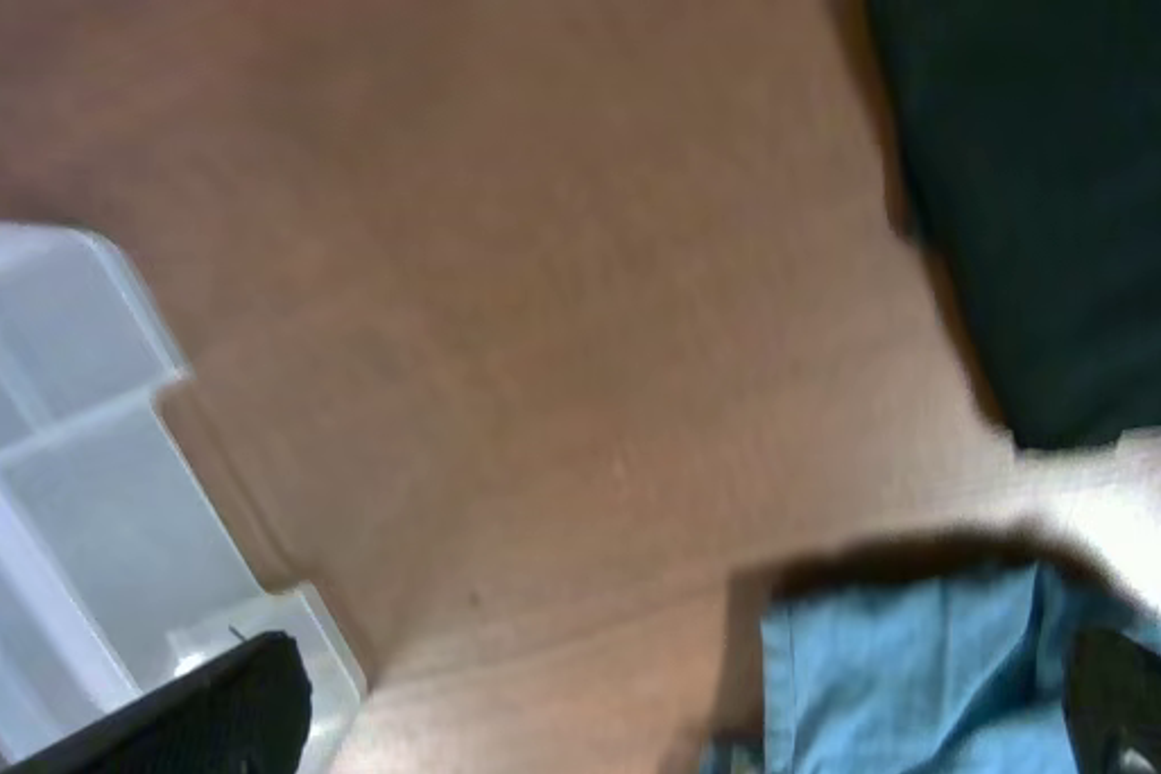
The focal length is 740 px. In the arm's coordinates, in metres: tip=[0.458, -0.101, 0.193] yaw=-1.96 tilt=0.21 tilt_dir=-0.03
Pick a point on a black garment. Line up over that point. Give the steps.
Black garment: at (1144, 136)
Where the gripper would land: (697, 379)
Gap right in the image ~ 0.139 m
Gap up in the image ~ 0.086 m
Image right, in the arm's axes = (cos(yaw), sin(yaw)) = (cos(-1.96), sin(-1.96)) = (-0.379, -0.925)
Image up, in the arm's axes = (-sin(yaw), cos(yaw)) = (0.925, -0.379)
Move = gap right * image right + gap up * image up = 0.139 * (-0.379, -0.925) + 0.086 * (0.925, -0.379) = (0.027, -0.161) m
Target = tip + move = (0.458, -0.101) + (0.027, -0.161) = (0.485, -0.262) m
Length of the move = sqrt(0.027**2 + (-0.161)**2) = 0.163 m
Lined up already (within 0.02 m)? 0.163 >= 0.02, so no
